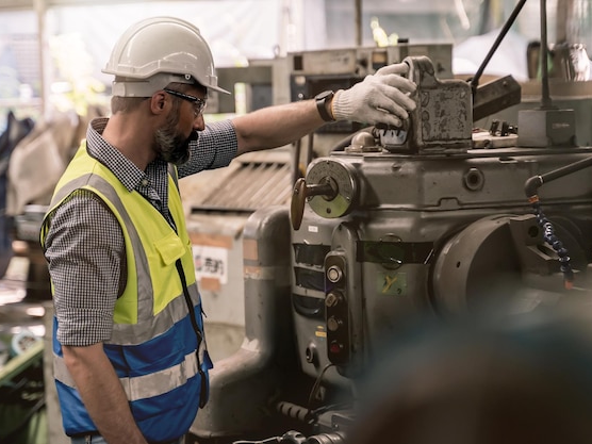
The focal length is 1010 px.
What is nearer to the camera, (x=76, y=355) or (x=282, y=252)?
(x=76, y=355)

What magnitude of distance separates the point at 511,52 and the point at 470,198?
11.4ft

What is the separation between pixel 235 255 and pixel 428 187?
1827 millimetres

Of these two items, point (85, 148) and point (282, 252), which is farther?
point (282, 252)

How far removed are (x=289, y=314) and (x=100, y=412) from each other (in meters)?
1.01

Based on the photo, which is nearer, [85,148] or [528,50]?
[85,148]

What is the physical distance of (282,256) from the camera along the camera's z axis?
3192 millimetres

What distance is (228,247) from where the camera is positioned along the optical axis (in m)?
4.29

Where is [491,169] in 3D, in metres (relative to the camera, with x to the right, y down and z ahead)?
(0.51, -0.14, 2.62)

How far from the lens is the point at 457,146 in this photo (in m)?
2.66

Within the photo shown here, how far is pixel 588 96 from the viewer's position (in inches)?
148

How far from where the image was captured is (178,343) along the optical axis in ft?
8.05

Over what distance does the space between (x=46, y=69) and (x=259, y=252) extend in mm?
6841

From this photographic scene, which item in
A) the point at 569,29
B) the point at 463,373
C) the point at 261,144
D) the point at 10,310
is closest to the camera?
the point at 463,373

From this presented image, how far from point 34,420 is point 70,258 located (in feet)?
8.29

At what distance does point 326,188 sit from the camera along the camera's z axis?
8.71ft

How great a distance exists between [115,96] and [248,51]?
6.52m

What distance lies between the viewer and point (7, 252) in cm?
859

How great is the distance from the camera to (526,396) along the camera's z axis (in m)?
1.21

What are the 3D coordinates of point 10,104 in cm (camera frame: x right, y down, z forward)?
(-277, -113, 980)

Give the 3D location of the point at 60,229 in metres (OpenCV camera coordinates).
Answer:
(-0.53, 0.02, 2.29)

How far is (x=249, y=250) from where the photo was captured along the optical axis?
3222 mm

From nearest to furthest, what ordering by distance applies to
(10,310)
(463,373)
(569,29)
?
(463,373)
(569,29)
(10,310)
